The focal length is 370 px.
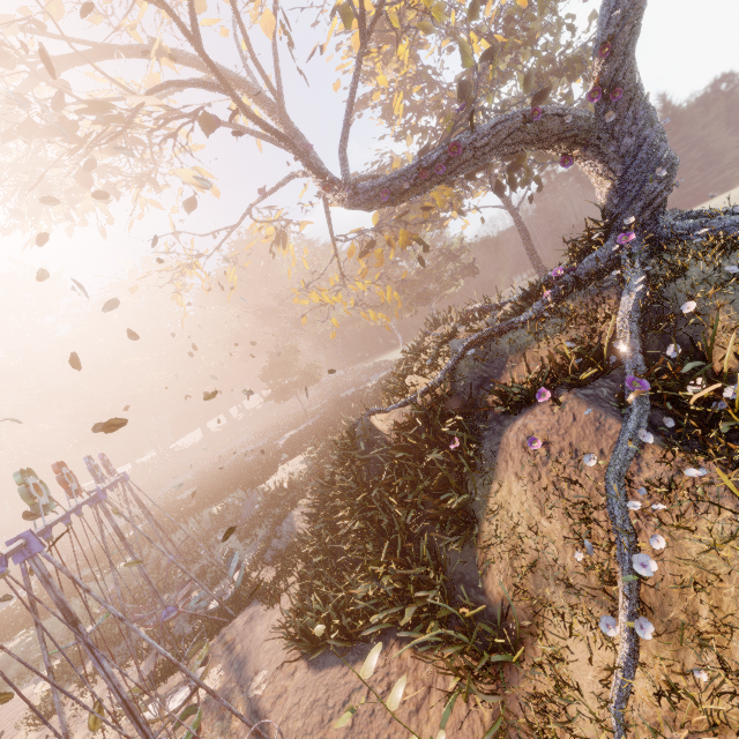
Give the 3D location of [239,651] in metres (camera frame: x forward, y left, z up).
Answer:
(11.36, 3.99, -8.68)

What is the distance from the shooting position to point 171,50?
13.9m

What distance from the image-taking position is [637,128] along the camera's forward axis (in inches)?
381

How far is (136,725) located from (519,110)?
652 inches

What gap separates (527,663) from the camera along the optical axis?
5.87 m

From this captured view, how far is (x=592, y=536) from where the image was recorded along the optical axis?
234 inches

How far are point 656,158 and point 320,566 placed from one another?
15042 millimetres

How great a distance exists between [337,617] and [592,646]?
609 centimetres

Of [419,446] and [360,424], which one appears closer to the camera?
[419,446]

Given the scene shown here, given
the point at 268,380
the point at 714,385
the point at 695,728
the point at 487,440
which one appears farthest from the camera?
the point at 268,380

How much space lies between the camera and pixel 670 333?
7406 mm

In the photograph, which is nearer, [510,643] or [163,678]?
[510,643]

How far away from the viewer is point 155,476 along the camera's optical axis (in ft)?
197

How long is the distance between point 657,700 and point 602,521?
2.08 meters

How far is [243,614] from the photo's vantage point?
1273cm

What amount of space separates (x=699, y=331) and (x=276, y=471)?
24282 mm

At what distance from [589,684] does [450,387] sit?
740 cm

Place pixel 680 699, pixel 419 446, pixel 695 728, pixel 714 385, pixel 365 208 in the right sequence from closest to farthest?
pixel 695 728 < pixel 680 699 < pixel 714 385 < pixel 419 446 < pixel 365 208

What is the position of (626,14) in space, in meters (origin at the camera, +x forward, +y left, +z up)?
(8.92, -6.20, 8.57)

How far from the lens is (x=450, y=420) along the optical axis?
9.39 m

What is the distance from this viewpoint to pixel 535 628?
634 centimetres

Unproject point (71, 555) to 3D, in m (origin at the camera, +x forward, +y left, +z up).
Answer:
(36.72, 29.66, -18.53)

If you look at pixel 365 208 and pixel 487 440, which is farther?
pixel 365 208
